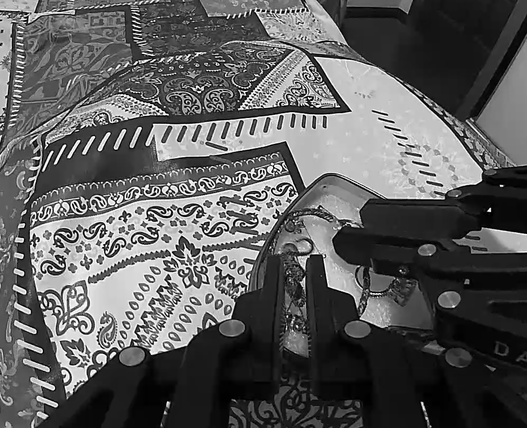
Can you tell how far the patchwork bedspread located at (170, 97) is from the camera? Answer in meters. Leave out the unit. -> 0.207
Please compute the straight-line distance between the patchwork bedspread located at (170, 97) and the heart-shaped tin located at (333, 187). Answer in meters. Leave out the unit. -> 0.127
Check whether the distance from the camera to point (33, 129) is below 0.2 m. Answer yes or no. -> no
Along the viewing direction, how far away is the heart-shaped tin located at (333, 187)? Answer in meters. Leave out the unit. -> 0.169
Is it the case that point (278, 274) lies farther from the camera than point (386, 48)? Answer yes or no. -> no
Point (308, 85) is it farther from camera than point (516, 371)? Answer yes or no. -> yes
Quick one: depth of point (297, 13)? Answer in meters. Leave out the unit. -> 0.506
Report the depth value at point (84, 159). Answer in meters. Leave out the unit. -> 0.169
